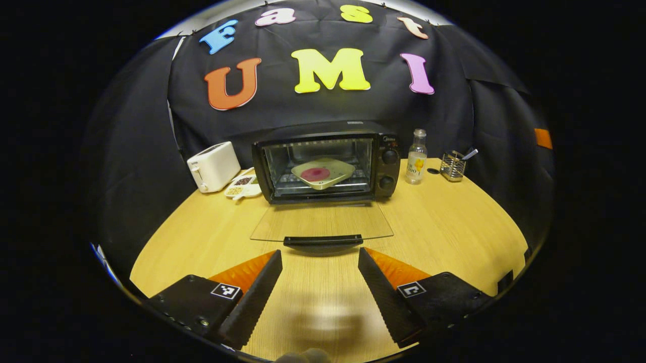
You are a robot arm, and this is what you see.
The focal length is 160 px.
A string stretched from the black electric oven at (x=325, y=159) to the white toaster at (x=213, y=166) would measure 0.381 m.
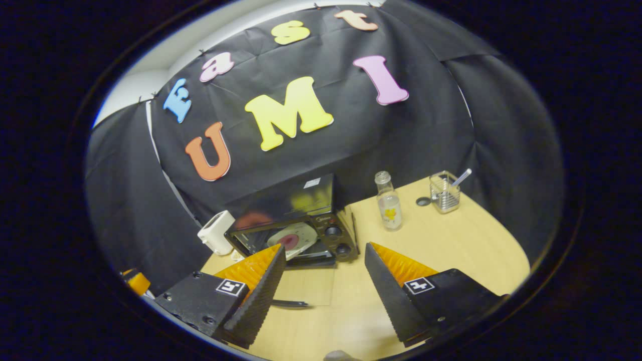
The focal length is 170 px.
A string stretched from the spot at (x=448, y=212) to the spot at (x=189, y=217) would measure 1.149 m.
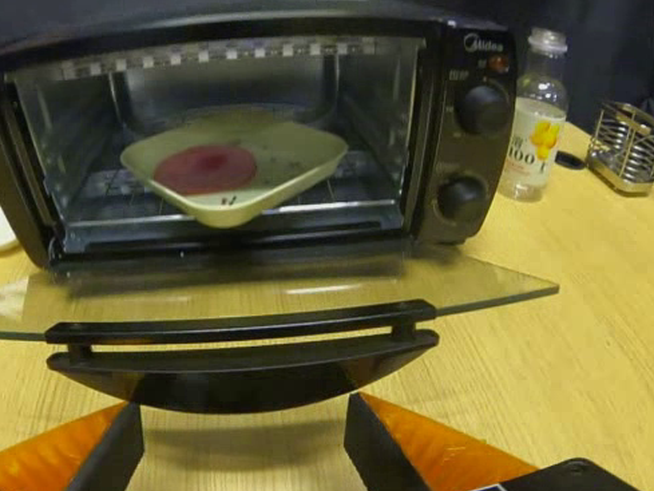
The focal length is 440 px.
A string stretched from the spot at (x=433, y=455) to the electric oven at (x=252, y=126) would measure 0.306 m.
